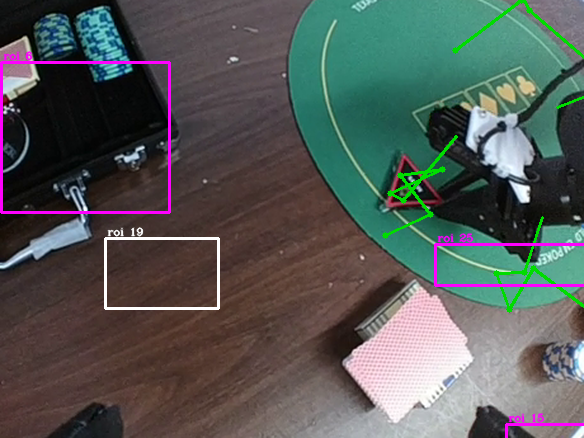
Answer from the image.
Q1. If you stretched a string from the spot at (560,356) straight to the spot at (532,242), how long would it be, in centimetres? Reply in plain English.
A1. About 13 cm apart.

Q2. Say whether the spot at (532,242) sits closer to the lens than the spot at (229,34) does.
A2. Yes

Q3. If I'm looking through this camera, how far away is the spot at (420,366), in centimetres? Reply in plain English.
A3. I'd estimate 31 cm.

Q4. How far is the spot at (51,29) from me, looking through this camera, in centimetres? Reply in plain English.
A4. It's roughly 34 cm from the lens.

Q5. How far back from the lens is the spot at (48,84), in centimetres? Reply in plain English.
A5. I'd say 36 cm.

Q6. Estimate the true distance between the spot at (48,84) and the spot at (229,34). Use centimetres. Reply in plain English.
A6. Just about 20 cm.

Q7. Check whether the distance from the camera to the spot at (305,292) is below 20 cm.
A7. No

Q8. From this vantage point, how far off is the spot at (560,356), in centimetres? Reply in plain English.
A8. I'd say 35 cm.

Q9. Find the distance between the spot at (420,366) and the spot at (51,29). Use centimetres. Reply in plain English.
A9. Estimated: 45 cm.

